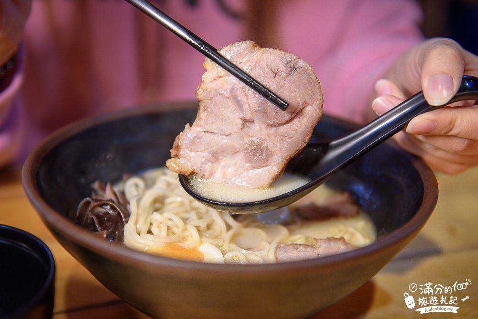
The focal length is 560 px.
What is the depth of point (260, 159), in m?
0.310
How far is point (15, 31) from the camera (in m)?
0.361
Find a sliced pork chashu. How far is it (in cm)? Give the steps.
Position in the image: (248, 118)
Edge pixels: (193, 174), (304, 61)
Span in pixels = sqrt((304 - 193)**2 + (174 - 61)**2) = 158 px
True span ~ 8.7 cm
Depth = focal length * true span / span in pixels = 560 * 8.7 / 158 = 30.8 cm
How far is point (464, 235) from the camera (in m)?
0.376
